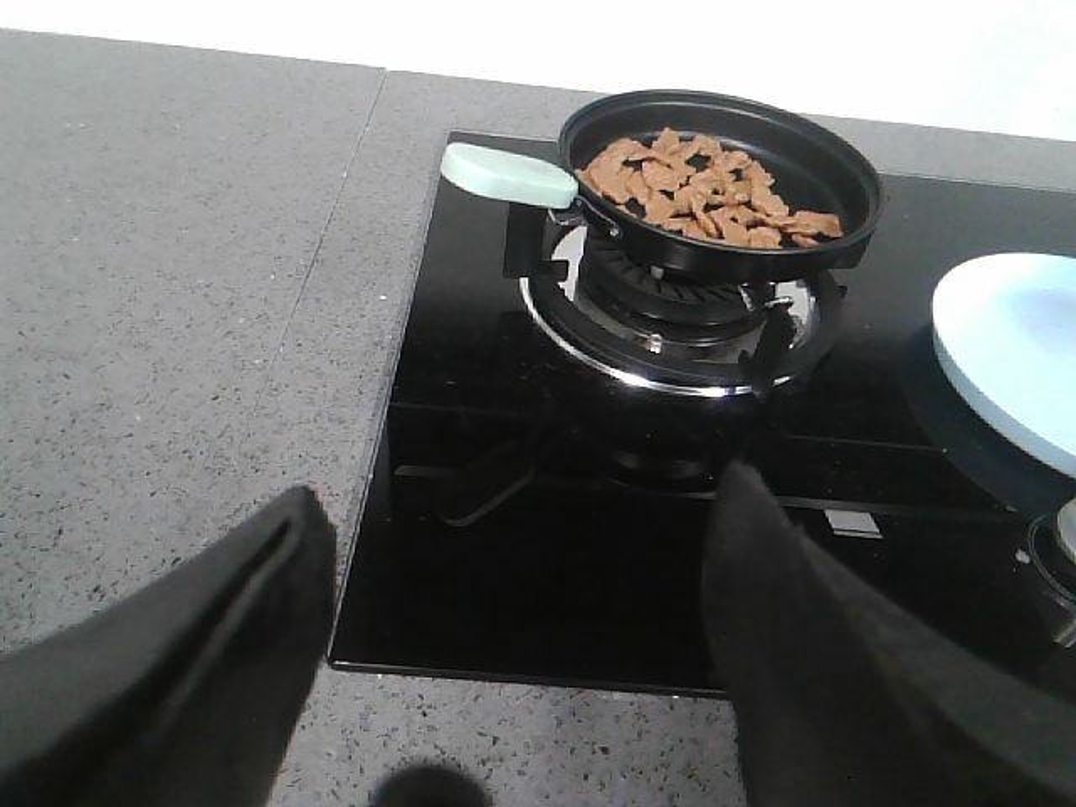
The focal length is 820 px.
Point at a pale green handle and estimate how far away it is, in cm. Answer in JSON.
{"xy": [488, 172], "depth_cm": 32.2}
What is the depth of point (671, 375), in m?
0.407
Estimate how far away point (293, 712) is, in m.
0.102
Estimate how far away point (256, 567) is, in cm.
9.1
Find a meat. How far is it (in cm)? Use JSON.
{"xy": [700, 189], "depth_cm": 42.8}
